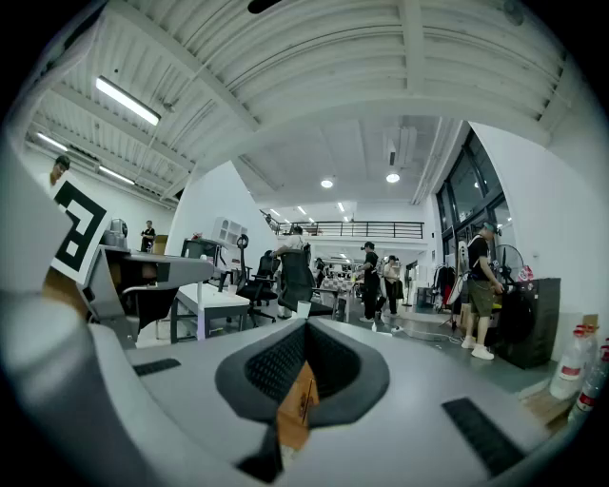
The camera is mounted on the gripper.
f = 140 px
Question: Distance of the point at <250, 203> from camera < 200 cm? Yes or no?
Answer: no

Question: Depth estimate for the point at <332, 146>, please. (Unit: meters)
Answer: It's about 4.903 m away.

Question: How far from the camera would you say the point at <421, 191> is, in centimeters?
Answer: I'd estimate 503.6 cm.

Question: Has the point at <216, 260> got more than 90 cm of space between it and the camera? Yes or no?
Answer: yes

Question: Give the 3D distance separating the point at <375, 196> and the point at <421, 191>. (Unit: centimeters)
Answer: Roughly 210.7 cm in a straight line.

